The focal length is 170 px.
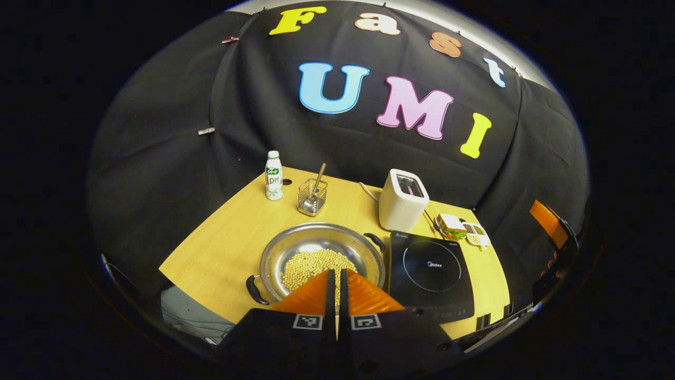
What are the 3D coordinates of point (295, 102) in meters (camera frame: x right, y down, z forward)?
(-0.205, -0.504, 0.702)

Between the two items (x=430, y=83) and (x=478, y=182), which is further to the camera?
(x=478, y=182)

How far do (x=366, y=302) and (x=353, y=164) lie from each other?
0.818m

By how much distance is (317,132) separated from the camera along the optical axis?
0.791m

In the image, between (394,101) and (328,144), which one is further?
(328,144)

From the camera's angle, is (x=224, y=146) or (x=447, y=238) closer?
(x=447, y=238)

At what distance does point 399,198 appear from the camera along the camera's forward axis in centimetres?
48.3

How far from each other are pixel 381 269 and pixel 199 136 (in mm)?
1042

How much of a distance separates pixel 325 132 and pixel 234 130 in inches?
20.78

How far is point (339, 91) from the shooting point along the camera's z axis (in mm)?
658

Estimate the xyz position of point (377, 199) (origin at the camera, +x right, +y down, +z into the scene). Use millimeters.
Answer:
(177, 33, 731)

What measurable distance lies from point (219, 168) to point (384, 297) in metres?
1.059

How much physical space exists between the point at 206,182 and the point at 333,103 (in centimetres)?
83.5

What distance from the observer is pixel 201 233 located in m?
0.389

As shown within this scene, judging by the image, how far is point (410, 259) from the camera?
395 mm

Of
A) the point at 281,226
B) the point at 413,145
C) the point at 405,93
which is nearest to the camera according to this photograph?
the point at 281,226

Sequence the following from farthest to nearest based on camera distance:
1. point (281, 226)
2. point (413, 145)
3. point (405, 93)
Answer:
point (413, 145), point (405, 93), point (281, 226)

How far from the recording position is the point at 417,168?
0.807m

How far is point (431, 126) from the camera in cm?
67.5

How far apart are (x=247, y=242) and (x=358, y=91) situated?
815mm

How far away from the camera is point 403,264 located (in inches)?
14.93

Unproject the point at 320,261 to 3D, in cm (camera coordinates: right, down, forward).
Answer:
(-4.5, 20.5, 41.2)

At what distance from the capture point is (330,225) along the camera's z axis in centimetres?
45.4
